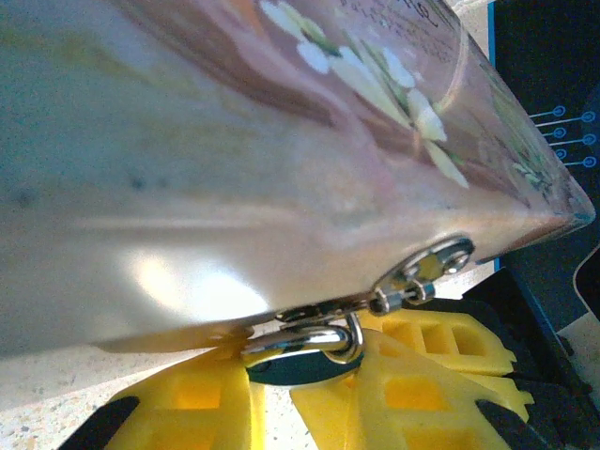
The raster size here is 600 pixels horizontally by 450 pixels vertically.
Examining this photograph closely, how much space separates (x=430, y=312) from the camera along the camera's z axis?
0.121 m

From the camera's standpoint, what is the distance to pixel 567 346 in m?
0.133

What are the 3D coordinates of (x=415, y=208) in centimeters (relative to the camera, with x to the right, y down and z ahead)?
(2.0, -0.3, 6.2)

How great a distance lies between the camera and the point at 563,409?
0.106m

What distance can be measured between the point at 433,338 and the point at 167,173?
10.2 centimetres

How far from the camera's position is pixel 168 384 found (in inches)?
2.63

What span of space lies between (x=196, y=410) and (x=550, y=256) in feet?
2.367

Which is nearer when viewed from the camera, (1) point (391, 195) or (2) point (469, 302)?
(1) point (391, 195)

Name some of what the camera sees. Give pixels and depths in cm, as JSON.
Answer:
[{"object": "small riveted hasp plate", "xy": [434, 262], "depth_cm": 7.2}, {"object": "padlock", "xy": [293, 367], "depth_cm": 7.9}]

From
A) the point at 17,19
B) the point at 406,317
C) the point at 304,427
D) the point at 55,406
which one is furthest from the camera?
the point at 304,427

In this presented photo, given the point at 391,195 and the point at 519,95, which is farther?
the point at 519,95

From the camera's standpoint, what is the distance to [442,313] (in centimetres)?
12.1

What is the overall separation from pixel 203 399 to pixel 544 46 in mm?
798

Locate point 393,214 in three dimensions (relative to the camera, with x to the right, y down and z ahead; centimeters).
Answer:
(1.5, -0.2, 5.9)

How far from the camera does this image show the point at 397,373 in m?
0.071

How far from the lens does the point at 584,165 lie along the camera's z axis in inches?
23.33

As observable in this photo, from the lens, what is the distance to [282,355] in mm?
74
